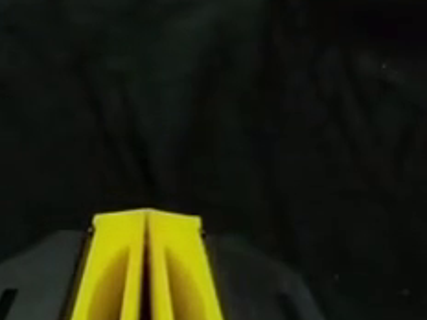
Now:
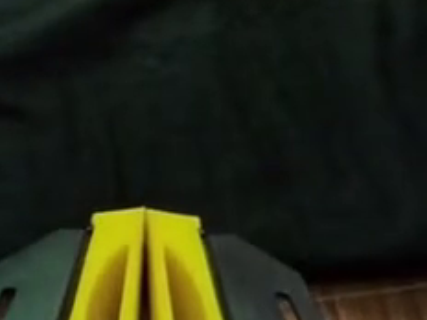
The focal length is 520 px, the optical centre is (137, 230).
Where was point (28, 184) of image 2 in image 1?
out of view
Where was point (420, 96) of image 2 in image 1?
[273, 93]
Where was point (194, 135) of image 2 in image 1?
out of view
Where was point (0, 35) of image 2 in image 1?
out of view
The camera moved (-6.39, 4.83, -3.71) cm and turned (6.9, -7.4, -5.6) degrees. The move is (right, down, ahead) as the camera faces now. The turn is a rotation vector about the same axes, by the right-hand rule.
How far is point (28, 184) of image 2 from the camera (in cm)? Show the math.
In image 1: out of view, so can't triangulate
Depth by eye ≈ 20.6 cm
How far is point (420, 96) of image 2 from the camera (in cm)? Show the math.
In image 1: (273, 93)
Lens distortion: too large to triangulate
Depth by eye ≈ 26.9 cm
